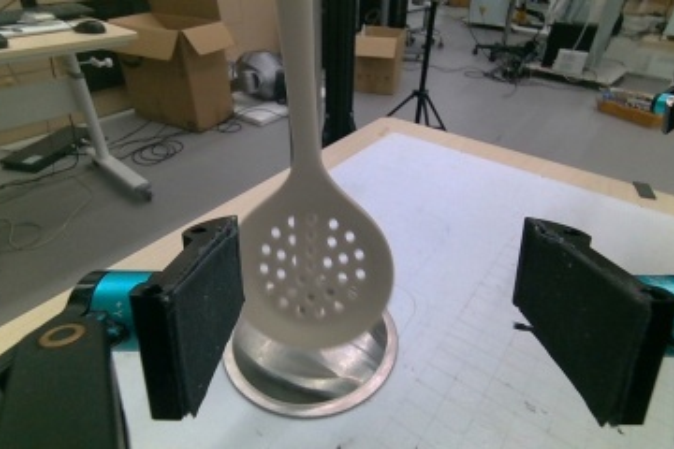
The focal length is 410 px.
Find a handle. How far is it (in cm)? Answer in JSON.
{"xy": [298, 19], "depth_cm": 19.6}
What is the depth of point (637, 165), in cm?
207.1
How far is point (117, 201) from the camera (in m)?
1.665
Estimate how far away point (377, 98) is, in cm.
272.4
